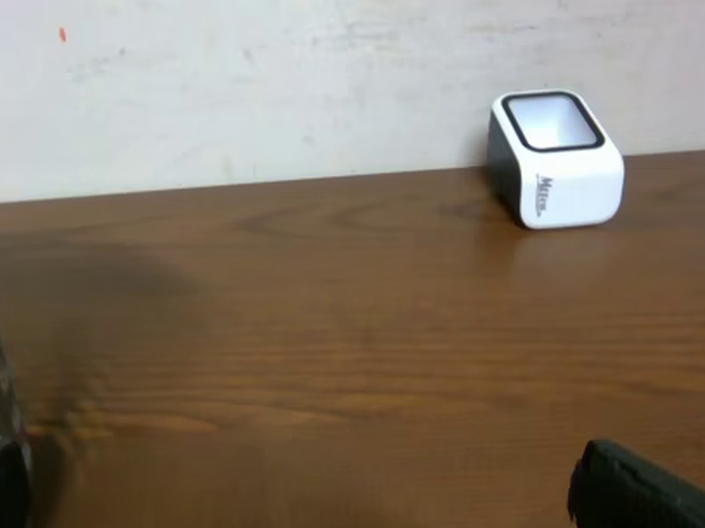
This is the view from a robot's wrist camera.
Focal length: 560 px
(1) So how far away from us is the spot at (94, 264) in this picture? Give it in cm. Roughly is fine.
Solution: 46 centimetres
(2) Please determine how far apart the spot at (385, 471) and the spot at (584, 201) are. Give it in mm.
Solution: 309 millimetres
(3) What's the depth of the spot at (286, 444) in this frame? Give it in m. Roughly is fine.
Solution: 0.30 metres
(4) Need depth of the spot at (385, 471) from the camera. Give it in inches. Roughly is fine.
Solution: 11 inches
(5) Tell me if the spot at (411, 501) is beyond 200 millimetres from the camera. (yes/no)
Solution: yes
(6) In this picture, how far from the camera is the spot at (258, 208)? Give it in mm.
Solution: 546 millimetres
